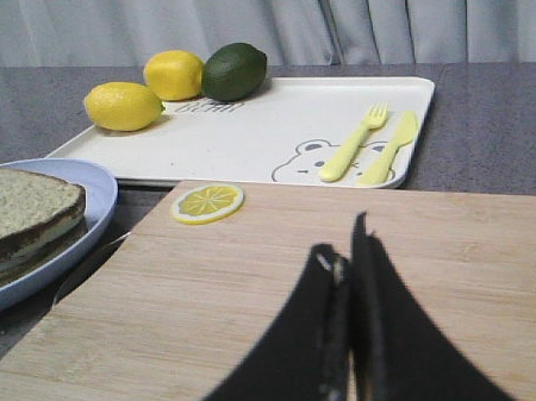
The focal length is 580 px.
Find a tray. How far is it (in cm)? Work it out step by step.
Location: (275, 136)
Opposite edges: (80, 134), (392, 131)
Apparent size = √((392 - 80)² + (134 - 131)²) = 312 px
Real size ≈ 35.1 cm
Depth = focal length · real size / apparent size = 580 · 35.1 / 312 = 65.2 cm
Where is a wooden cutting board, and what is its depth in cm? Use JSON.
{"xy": [156, 329], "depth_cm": 35.6}
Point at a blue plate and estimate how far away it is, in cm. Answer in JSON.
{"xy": [100, 186], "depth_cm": 52.1}
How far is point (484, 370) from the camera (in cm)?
29.9
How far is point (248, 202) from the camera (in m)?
0.479
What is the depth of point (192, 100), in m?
0.757
